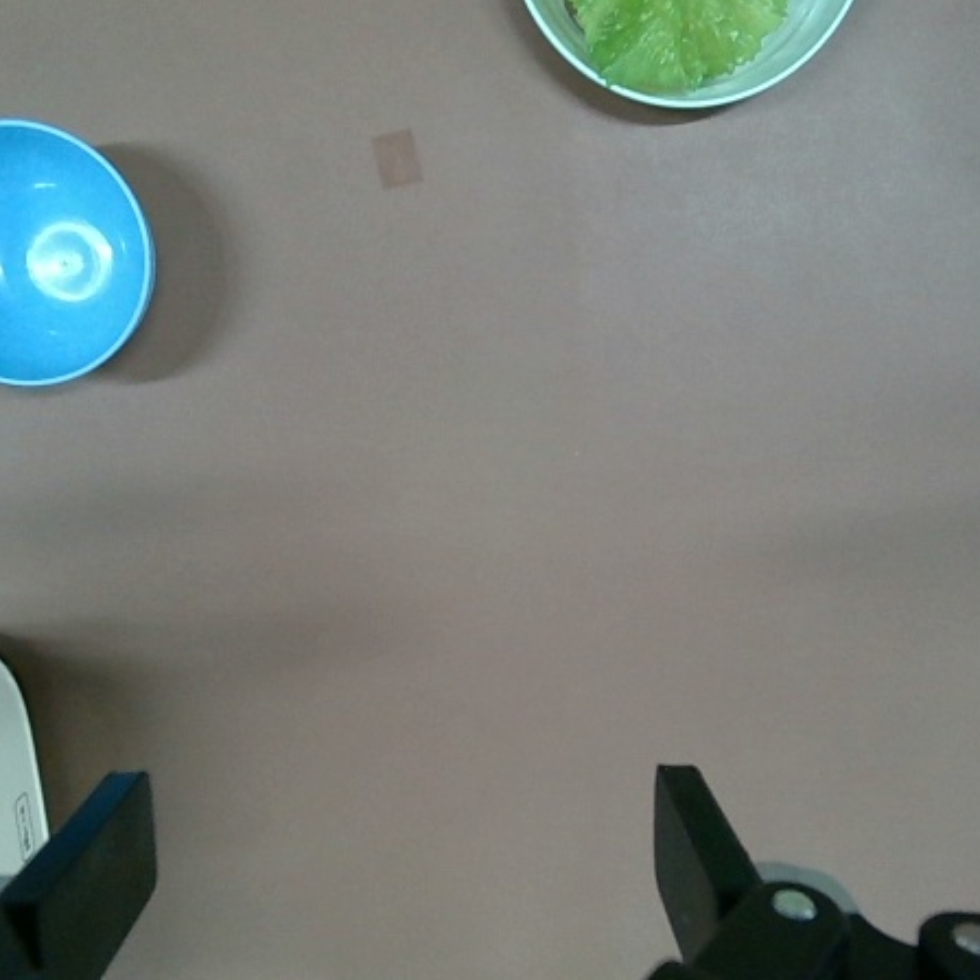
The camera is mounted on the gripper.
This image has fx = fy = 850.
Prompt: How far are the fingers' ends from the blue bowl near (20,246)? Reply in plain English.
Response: The gap between the jaw tips and the blue bowl near (20,246) is about 0.433 metres.

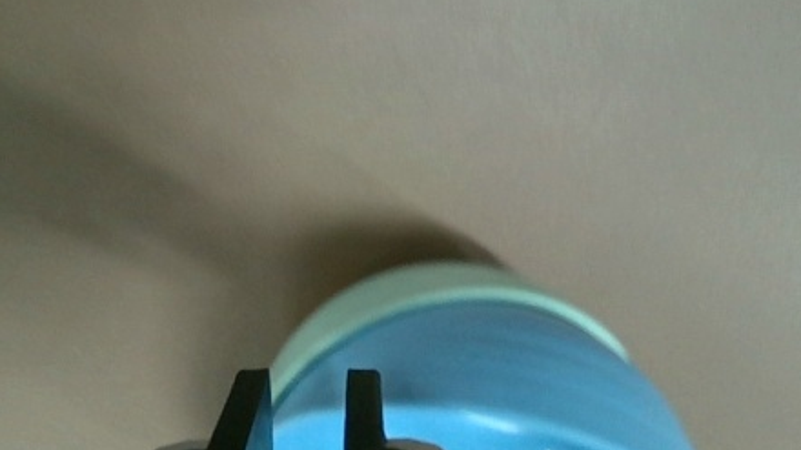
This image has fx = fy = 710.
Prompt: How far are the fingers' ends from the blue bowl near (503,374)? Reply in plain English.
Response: The gap between the jaw tips and the blue bowl near (503,374) is about 0.049 metres.

